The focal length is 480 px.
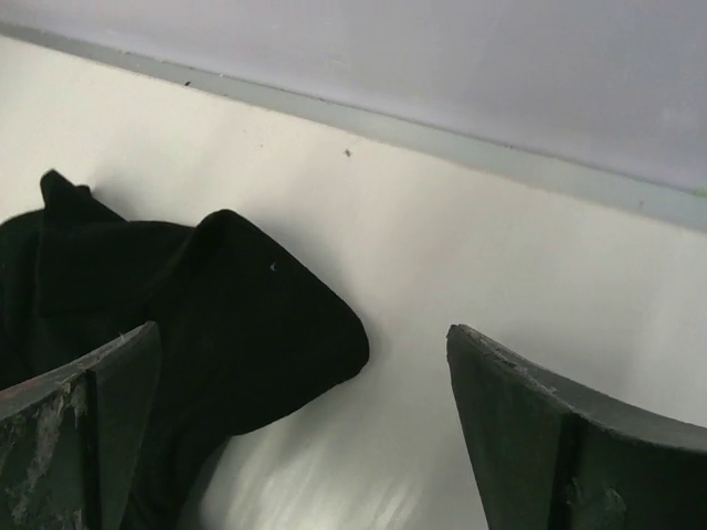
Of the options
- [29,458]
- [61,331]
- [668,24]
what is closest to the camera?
[29,458]

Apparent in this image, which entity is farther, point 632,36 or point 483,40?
point 483,40

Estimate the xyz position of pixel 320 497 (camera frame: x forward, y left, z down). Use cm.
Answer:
(16.5, 1.2, 8.1)

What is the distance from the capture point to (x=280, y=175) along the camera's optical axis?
21.7cm

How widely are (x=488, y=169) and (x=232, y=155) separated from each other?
0.394 feet

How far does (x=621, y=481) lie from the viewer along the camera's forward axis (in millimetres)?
69

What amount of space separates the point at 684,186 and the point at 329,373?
0.438ft

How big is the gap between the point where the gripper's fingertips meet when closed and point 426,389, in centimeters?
4.9

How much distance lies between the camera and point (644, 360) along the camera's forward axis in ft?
0.491

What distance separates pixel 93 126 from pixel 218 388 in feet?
0.618

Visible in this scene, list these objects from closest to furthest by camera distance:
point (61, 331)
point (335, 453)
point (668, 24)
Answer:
point (668, 24), point (335, 453), point (61, 331)

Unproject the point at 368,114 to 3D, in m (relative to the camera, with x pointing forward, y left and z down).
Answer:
(0.214, -0.006, -0.067)

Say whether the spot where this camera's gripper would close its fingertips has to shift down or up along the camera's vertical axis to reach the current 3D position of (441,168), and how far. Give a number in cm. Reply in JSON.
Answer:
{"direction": "up", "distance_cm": 6.0}

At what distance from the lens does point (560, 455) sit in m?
0.085

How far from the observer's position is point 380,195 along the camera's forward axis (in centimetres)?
19.7

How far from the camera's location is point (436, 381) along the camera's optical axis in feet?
0.545

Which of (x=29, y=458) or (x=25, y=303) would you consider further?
(x=25, y=303)

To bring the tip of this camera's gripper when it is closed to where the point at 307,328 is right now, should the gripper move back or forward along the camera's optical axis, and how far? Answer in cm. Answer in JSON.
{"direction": "forward", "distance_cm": 3.3}

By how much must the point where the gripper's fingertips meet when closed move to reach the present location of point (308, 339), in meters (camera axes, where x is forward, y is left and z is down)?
(0.032, 0.001, 0.007)

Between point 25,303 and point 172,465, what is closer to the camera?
point 172,465

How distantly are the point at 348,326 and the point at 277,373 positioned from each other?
32 mm

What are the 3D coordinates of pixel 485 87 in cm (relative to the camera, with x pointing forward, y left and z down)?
(17.0, -4.5, -6.2)

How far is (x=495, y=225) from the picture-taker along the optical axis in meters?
0.178

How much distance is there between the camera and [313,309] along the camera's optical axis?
0.183 metres

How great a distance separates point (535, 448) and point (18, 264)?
26.2 cm

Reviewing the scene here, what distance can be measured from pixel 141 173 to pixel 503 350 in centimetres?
20.7

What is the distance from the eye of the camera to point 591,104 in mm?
154
